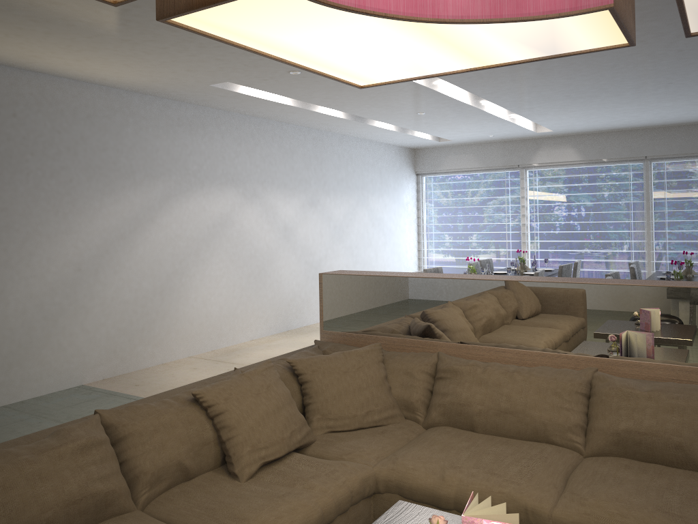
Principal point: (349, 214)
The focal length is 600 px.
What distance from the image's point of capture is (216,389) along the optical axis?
228 cm

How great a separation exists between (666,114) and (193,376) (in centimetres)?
609

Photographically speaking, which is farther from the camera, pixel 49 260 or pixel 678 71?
pixel 678 71

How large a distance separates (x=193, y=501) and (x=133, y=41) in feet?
9.86

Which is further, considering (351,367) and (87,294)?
(87,294)

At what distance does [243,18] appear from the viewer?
178 centimetres

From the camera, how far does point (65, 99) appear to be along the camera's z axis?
488cm

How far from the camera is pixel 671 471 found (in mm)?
2109

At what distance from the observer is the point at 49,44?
13.0 ft

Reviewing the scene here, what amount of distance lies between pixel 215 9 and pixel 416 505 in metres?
1.60

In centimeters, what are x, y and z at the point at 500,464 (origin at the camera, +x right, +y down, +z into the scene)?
(55, 91, 219)

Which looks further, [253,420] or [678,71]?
[678,71]

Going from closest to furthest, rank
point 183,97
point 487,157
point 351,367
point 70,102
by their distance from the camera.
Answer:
point 351,367 < point 70,102 < point 183,97 < point 487,157

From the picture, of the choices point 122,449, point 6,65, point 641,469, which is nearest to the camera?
point 122,449

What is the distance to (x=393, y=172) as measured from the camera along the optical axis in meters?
9.60

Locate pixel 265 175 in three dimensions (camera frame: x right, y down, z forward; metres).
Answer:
(-0.96, -0.46, 6.95)

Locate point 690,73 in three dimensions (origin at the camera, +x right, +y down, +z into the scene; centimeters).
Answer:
(291, -120, 514)

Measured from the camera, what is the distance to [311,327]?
7.45 metres

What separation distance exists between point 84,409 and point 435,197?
23.1ft

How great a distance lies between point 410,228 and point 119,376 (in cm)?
583

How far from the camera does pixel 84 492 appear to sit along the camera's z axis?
176 centimetres

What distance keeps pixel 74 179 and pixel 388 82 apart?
3343 mm

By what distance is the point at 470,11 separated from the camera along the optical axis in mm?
1834
